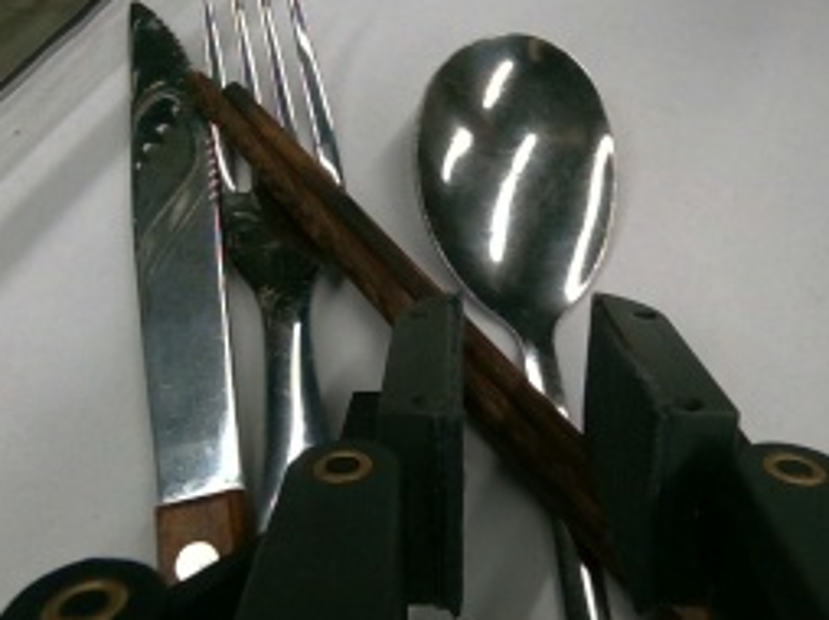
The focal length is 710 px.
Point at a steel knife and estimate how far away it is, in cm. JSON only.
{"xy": [207, 523], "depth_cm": 10.0}
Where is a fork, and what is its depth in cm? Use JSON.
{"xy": [269, 252], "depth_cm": 12.3}
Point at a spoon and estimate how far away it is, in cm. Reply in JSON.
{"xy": [514, 151], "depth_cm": 10.8}
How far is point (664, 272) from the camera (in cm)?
12.7
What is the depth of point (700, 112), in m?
0.14
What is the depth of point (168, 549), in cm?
9.7
